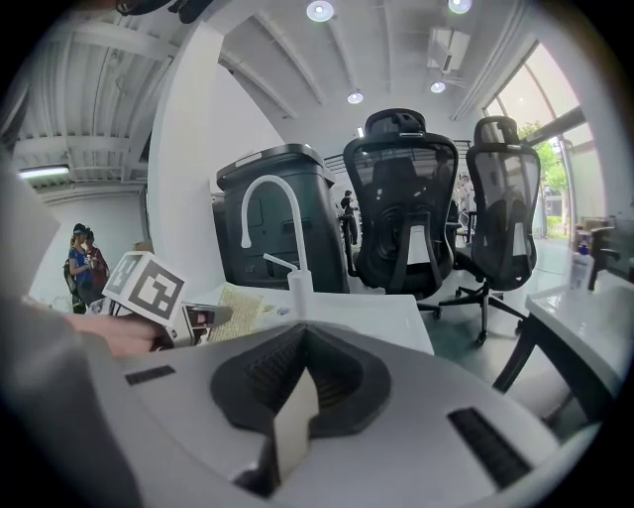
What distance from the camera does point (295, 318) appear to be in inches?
13.51

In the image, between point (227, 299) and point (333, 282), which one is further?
point (333, 282)

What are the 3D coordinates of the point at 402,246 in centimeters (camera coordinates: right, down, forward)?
(38.3, -2.6, 56.1)

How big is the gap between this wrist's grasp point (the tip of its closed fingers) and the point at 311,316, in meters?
0.252

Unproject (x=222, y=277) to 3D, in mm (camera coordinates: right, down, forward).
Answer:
(-412, 115, 641)

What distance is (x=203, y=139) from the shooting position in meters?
0.522

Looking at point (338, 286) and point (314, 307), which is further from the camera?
point (338, 286)

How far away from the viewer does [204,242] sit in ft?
1.865

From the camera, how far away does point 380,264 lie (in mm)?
643

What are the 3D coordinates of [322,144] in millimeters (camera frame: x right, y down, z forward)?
(443, -3898, 4676)

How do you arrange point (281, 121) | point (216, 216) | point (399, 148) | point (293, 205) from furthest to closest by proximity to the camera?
point (281, 121)
point (216, 216)
point (399, 148)
point (293, 205)

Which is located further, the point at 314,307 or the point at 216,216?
the point at 216,216

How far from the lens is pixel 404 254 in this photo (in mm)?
561

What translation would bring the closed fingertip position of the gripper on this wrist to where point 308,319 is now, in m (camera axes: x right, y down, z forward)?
(0.003, 0.103, 0.223)

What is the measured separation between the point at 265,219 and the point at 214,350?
1.953 ft

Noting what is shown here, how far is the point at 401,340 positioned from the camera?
0.212 meters

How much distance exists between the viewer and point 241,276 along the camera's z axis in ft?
2.285

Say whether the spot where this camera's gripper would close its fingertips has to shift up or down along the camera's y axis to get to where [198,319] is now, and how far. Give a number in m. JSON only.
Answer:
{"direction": "down", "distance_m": 0.042}

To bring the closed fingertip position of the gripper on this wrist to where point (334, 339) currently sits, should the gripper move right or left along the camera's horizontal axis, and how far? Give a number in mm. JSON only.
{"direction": "right", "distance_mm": 21}

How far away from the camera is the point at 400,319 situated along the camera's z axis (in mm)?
263

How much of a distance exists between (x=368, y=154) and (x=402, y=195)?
22.5 centimetres

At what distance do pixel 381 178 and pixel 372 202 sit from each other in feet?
0.360

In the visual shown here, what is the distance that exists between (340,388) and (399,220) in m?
0.676

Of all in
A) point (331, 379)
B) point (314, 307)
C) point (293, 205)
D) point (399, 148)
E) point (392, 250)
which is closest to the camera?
point (331, 379)

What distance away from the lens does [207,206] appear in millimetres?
581

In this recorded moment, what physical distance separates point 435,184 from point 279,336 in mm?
774

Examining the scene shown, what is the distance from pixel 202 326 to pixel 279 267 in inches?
17.95
